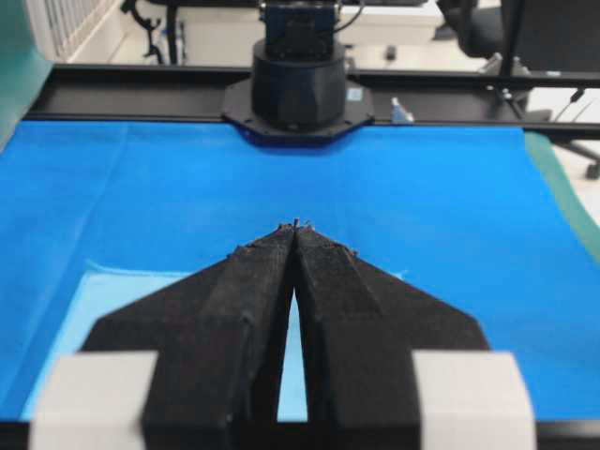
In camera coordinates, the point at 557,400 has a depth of 3 in.
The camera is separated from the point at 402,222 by 24 in.
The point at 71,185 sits 26 in from the camera.
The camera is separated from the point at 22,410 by 3 in.
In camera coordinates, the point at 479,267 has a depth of 5 in.
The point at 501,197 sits 26 in from the camera.
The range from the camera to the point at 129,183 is 26 in.
